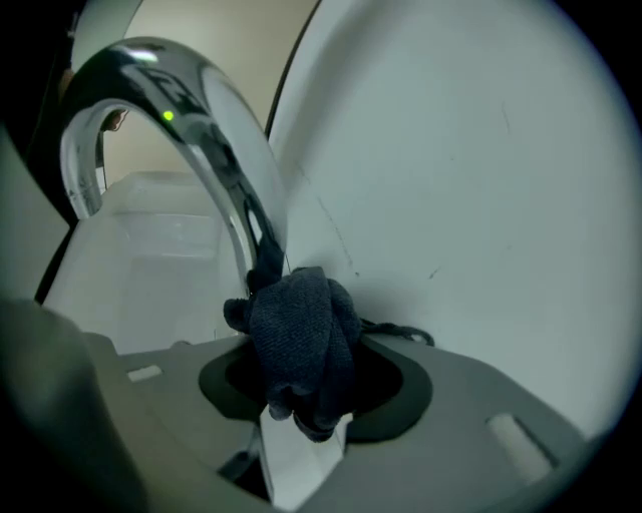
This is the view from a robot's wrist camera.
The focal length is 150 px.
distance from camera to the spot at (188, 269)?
31.5 cm.

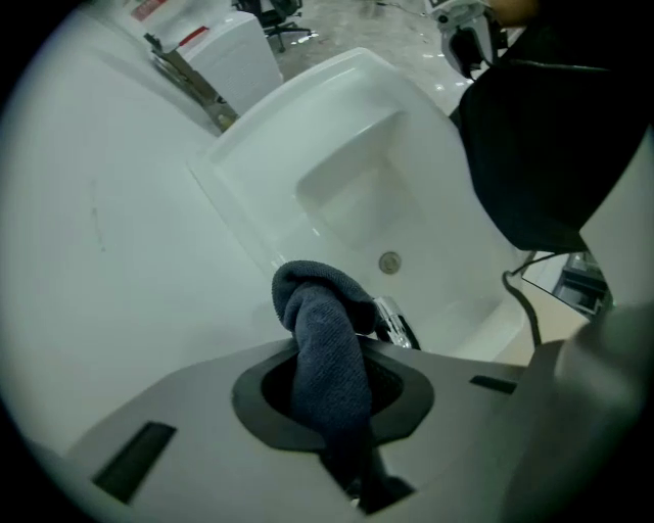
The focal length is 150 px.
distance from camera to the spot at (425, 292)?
42.7 cm.

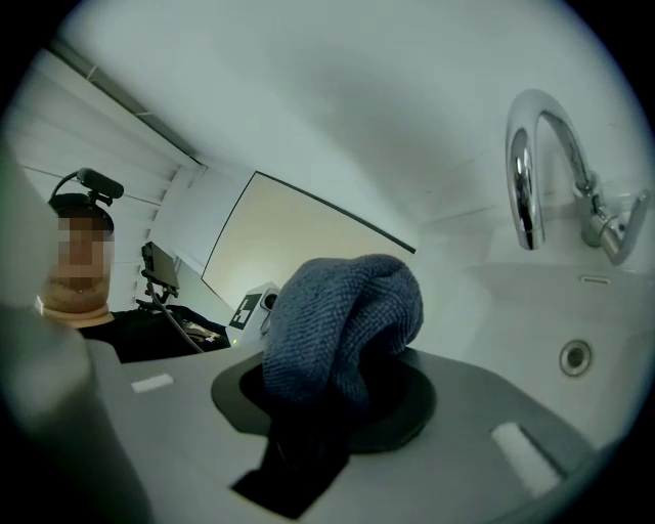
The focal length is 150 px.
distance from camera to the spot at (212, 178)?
132.9 cm.

